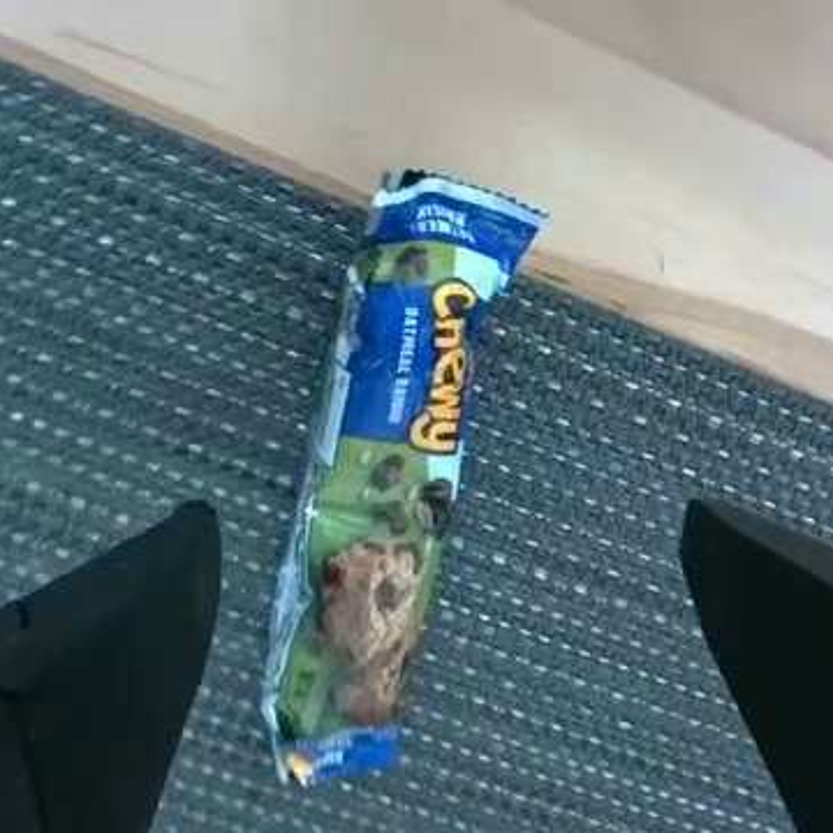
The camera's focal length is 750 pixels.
**Question:** Give me the fingertip distance to the blue-and-green wrapper near 447,234.
**Answer:** I estimate 57 millimetres.

